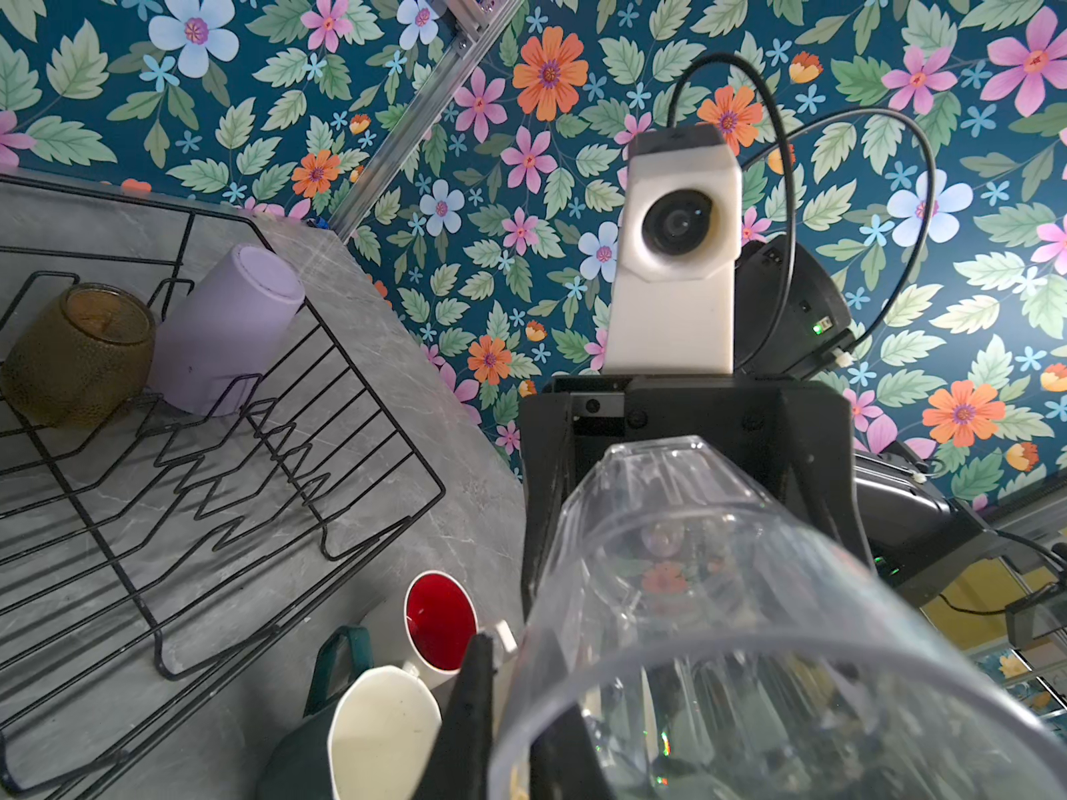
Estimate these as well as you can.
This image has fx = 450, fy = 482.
Prompt: Tell me the actual length of the lilac tumbler. A rough figure will do.
Response: 147 mm

Prompt: Depth estimate for the rack, please. A rough figure will do.
Response: 302 mm

Prompt: How far apart are the rack seen at (121, 557) and the lilac tumbler seen at (219, 337) in real space, point to point? A rough figure will do.
Response: 159 mm

Prompt: Estimate depth: the lilac tumbler. A rough figure will do.
Response: 355 mm

